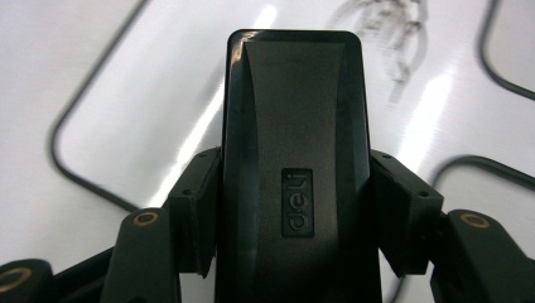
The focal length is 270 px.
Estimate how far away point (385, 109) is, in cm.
12.3
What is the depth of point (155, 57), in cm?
13.3
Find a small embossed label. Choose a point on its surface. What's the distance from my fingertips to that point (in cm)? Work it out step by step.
Where the fingertips would meet: at (290, 169), depth ≈ 11.4 cm
Small embossed label: at (298, 197), depth ≈ 7.7 cm
Forward = object depth − fingertip depth = 7.7 − 11.4 = -3.7 cm
Right of the fingertips ≈ -0.1 cm
Down from the fingertips ≈ 0.5 cm
Straight-line distance = √(forward² + right² + down²) = √((-3.7)² + (-0.1)² + 0.5²) = 3.7 cm
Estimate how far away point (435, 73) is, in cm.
12.7
